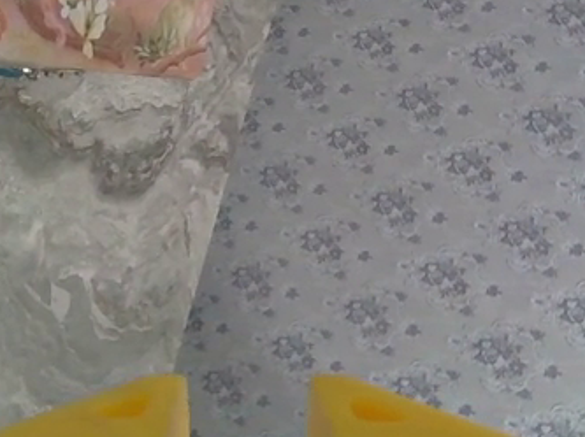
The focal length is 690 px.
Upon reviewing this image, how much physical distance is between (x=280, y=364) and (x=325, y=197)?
0.599ft

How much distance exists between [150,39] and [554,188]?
478 mm

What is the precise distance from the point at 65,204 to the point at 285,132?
14.06 inches

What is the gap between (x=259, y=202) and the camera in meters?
0.78

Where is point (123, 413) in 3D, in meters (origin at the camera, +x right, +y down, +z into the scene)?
(-0.019, 0.021, 0.077)

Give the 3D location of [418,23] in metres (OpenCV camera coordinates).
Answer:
(0.139, -0.215, 0.756)

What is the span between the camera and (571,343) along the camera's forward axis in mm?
678

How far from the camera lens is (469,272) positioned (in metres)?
0.71

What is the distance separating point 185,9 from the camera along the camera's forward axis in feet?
1.26

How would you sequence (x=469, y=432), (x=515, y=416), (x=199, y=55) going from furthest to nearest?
(x=515, y=416), (x=199, y=55), (x=469, y=432)

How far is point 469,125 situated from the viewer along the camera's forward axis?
0.73 m

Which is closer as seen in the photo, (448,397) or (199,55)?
(199,55)

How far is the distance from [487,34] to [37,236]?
515mm

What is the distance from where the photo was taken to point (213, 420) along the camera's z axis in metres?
0.76

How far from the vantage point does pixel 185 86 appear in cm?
58.5

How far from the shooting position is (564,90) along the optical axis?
0.71 meters

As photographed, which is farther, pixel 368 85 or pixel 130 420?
pixel 368 85

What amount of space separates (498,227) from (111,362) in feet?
1.29

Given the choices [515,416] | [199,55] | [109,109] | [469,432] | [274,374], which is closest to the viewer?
[469,432]

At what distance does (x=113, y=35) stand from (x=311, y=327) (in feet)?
1.55

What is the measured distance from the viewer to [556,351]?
681mm

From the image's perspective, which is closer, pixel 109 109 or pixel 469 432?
pixel 469 432

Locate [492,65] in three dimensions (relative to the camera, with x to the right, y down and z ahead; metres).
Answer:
(0.209, -0.161, 0.729)
